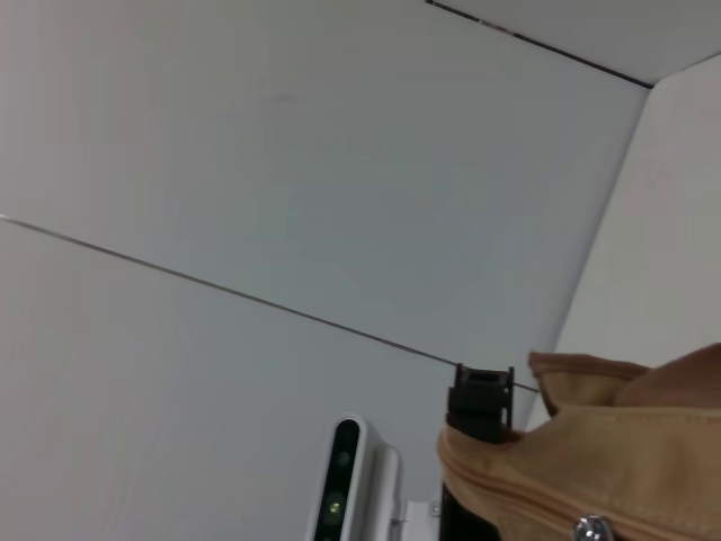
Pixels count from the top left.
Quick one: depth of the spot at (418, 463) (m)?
0.855 m.
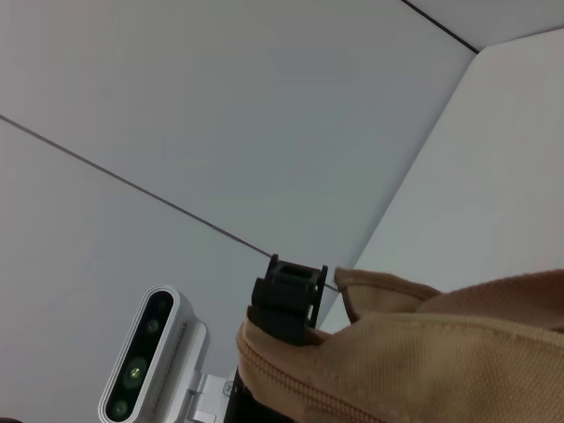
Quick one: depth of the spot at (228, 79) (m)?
0.761 m.
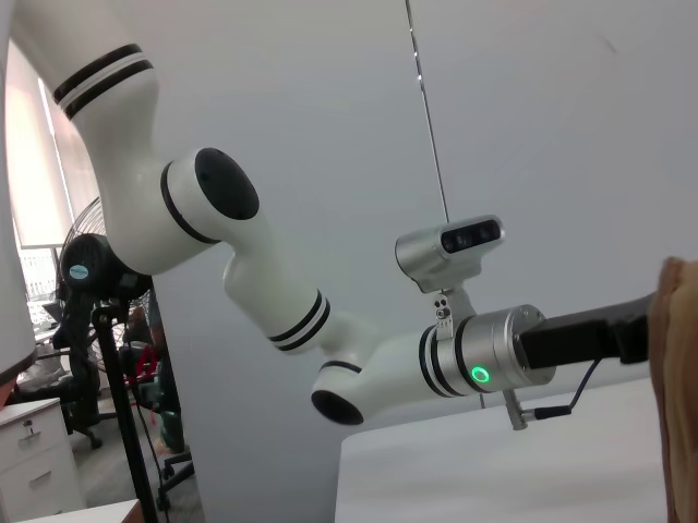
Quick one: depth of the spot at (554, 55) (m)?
0.836 m.
